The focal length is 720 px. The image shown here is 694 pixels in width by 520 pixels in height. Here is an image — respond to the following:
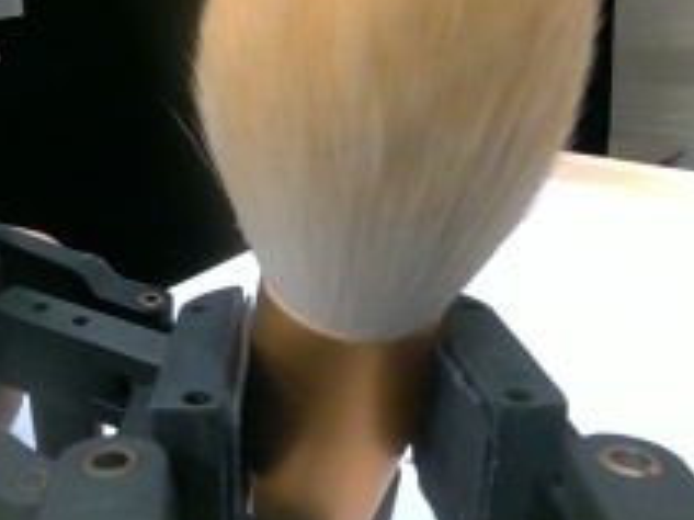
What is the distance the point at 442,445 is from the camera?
0.287 feet

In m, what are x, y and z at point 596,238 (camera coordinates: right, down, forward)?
(0.156, -0.013, 0.471)

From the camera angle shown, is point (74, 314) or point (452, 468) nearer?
point (452, 468)

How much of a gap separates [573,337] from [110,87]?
3.484 feet

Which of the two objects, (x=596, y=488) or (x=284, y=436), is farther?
(x=284, y=436)

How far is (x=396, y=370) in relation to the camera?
3.39 inches

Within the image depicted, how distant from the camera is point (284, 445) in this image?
92mm

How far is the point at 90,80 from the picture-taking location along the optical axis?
3.955 ft

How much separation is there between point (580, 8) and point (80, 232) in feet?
4.245

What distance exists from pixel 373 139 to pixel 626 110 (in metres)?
1.849

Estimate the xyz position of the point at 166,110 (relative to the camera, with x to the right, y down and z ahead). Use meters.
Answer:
(-0.338, -0.278, 1.318)

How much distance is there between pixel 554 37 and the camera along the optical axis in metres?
0.065

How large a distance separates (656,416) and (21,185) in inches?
43.54

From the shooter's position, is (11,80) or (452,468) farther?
(11,80)

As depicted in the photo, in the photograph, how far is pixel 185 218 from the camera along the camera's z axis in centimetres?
140.9

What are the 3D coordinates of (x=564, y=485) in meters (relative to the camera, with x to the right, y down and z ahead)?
(0.022, 0.023, 0.073)

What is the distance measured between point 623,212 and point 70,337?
1.411 feet

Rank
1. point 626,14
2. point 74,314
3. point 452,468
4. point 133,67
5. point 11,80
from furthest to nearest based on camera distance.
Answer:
1. point 626,14
2. point 133,67
3. point 11,80
4. point 74,314
5. point 452,468

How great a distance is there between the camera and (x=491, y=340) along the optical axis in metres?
0.089

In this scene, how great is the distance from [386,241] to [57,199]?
1.257 m

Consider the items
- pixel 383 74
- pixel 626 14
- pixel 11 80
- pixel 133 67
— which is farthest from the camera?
pixel 626 14

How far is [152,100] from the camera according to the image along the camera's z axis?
1.293 m

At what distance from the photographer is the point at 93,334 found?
0.139 m
